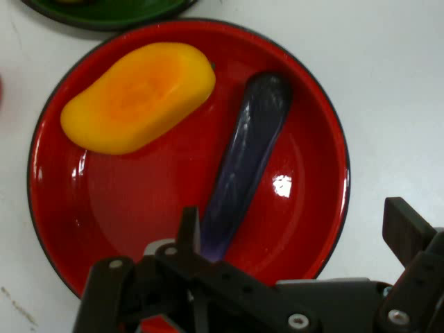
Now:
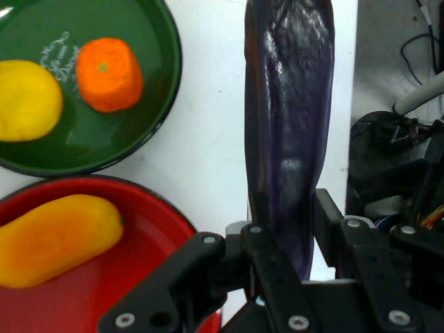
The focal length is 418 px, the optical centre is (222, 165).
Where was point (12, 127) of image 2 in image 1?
out of view
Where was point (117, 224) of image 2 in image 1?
[209, 68]
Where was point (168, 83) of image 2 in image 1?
out of view
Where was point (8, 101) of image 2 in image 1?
out of view
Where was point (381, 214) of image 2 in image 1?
out of view
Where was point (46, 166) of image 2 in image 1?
[118, 20]
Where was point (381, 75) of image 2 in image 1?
out of view
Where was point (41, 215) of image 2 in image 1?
[127, 65]
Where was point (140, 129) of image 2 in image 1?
out of view
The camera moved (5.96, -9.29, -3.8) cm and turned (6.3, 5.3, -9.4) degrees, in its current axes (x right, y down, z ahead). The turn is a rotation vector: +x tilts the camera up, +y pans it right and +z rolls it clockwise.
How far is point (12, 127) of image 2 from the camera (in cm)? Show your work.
Match in image 1: out of view, so can't triangulate
Depth: about 35.0 cm
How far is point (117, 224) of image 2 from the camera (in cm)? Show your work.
Match in image 1: (209, 68)
Lens distortion: small
Without the rotation = (209, 68) rotated by (-6.3, -5.3, 9.4) degrees = (183, 111)
Parallax in y = 111 - 224 = -113 px
Pixels from centre = 111 - 165 = -54 px
Depth = (focal length * move down - pixels from centre * move ahead) / parallax = (418 * (-9.29) - (-54) * (-3.8)) / (-113) = (-3883.22 - 205.2) / (-113) = -4088.42 / (-113) = 36.2 cm
